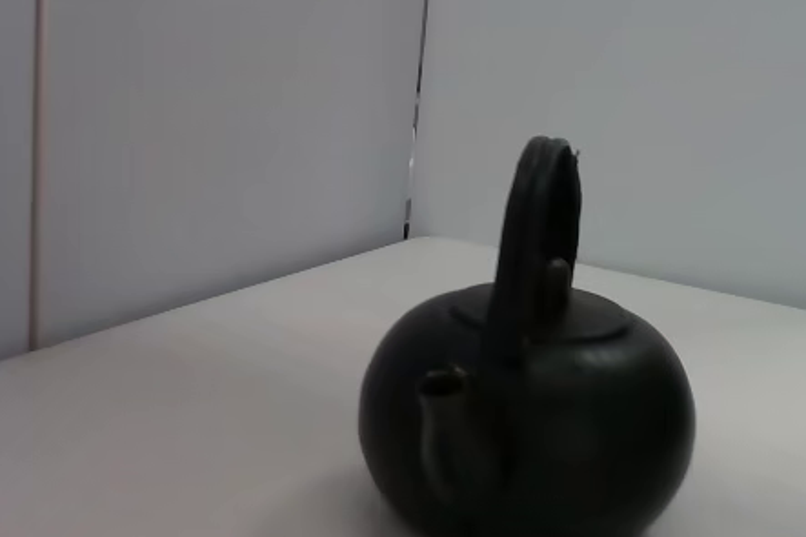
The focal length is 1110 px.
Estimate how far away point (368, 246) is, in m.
0.897
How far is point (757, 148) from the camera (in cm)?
84.0
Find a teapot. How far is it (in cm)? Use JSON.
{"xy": [528, 414], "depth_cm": 38.7}
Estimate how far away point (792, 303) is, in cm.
85.6
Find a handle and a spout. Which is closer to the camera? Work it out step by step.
Handle: at (541, 230), depth ≈ 39.7 cm
Spout: at (459, 448), depth ≈ 35.4 cm
Comparison: 35.4 < 39.7
Answer: spout
